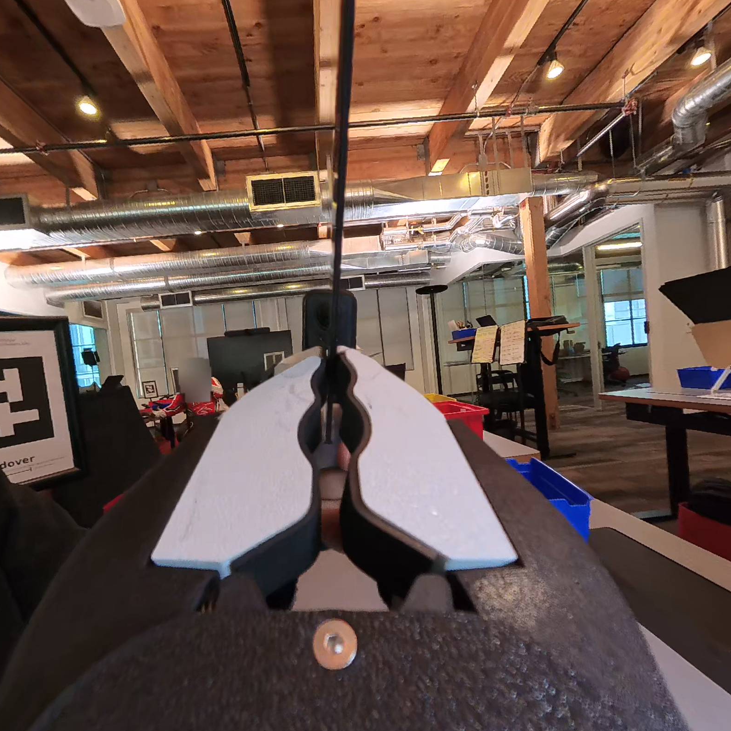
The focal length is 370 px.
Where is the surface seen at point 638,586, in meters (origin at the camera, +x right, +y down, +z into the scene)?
(0.333, 0.277, 0.482)

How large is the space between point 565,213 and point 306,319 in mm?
4991

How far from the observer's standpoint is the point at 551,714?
4.3 centimetres

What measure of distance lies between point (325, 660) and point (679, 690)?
18.34 inches

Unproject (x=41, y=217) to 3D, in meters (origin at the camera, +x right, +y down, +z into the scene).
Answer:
(-3.025, -1.357, 3.247)

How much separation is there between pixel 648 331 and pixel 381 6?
14.276ft

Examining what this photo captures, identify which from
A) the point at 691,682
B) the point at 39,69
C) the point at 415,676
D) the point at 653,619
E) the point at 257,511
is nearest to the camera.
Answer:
the point at 415,676

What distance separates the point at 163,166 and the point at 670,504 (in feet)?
16.589

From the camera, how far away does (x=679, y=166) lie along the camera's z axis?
4.391 metres

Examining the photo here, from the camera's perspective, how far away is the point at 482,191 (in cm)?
405.5

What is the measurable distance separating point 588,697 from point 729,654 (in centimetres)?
51.3

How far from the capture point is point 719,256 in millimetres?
4462

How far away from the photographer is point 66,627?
49 millimetres

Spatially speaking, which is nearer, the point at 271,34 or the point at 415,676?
the point at 415,676

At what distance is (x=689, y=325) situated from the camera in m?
4.571

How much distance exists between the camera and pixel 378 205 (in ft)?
12.889

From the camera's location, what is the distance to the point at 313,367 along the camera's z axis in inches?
4.52

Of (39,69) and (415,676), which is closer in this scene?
(415,676)

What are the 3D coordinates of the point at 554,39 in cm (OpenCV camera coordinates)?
(145.2, -257.1, 323.8)

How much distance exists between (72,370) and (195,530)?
808 millimetres

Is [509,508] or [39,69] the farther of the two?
[39,69]

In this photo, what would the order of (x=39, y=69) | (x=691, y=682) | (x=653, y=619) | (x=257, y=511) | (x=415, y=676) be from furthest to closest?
1. (x=39, y=69)
2. (x=653, y=619)
3. (x=691, y=682)
4. (x=257, y=511)
5. (x=415, y=676)

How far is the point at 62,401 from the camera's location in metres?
0.648
